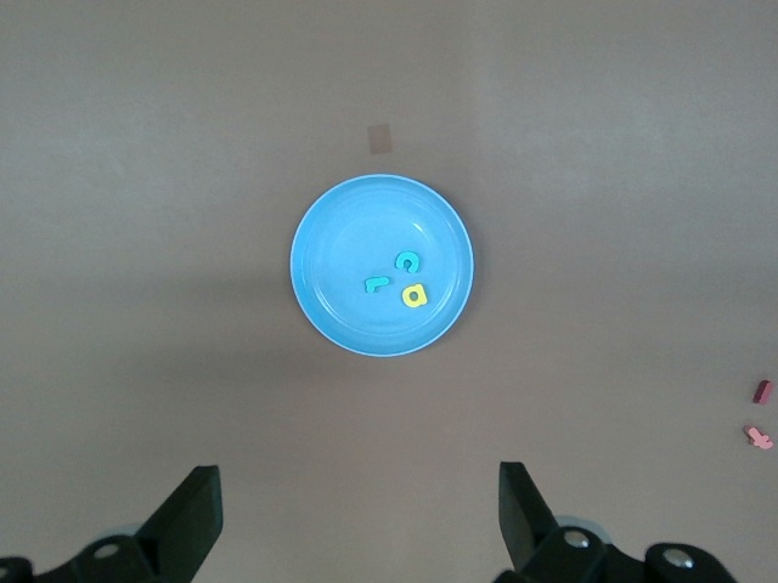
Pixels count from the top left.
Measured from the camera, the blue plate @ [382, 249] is 20.4 inches away.
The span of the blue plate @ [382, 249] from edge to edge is 7.8 inches.
